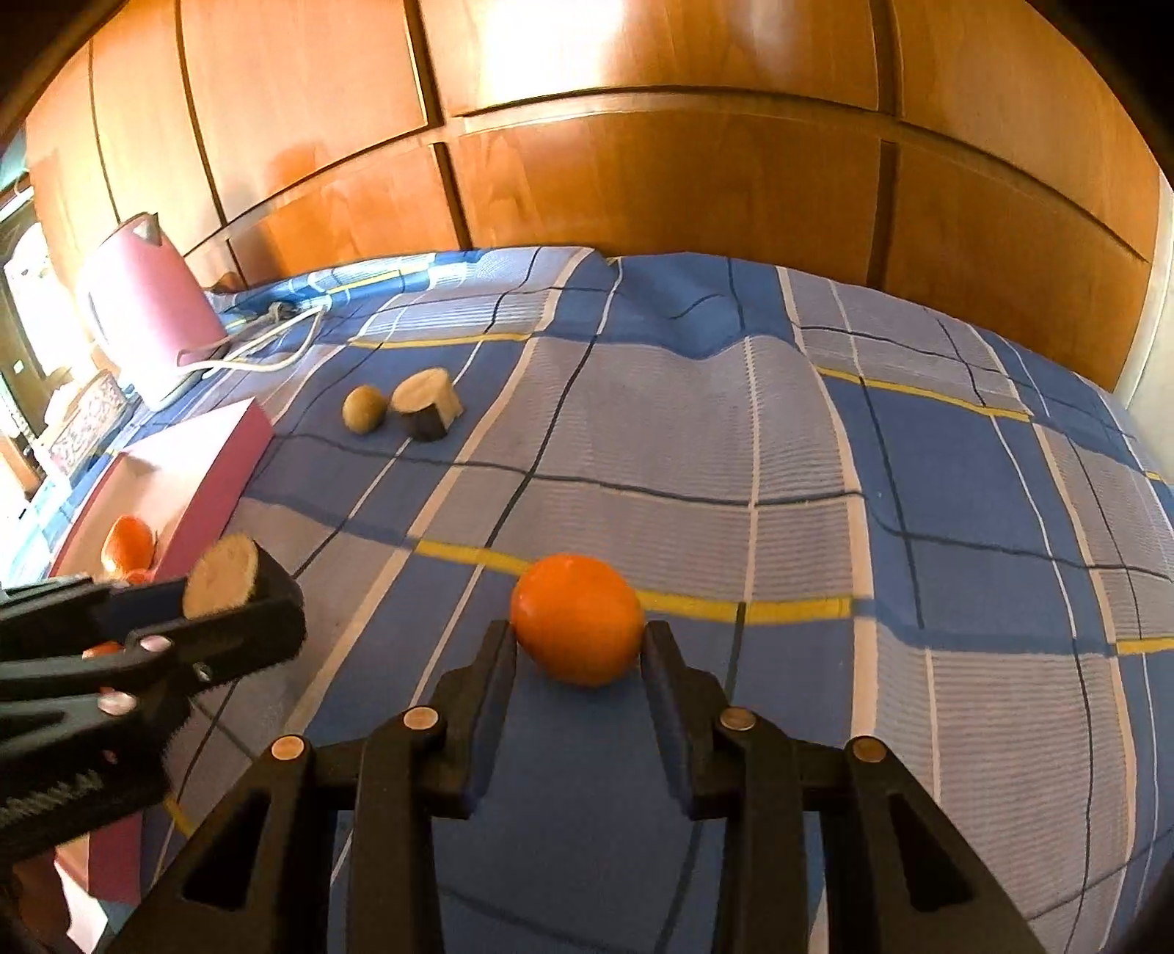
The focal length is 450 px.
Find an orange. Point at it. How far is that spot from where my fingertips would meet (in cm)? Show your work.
Where the fingertips would meet: at (581, 636), depth ≈ 12.9 cm
Orange: at (577, 617), depth ≈ 10.5 cm
Ahead = object depth - fingertip depth = 10.5 - 12.9 = -2.4 cm
Right of the fingertips ≈ -0.1 cm
Down from the fingertips ≈ -1.2 cm
Distance = √(ahead² + right² + down²) = √((-2.4)² + (-0.1)² + (-1.2)²) = 2.7 cm
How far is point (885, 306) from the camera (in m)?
0.254
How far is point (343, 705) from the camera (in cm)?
12.9
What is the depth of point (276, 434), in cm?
24.8
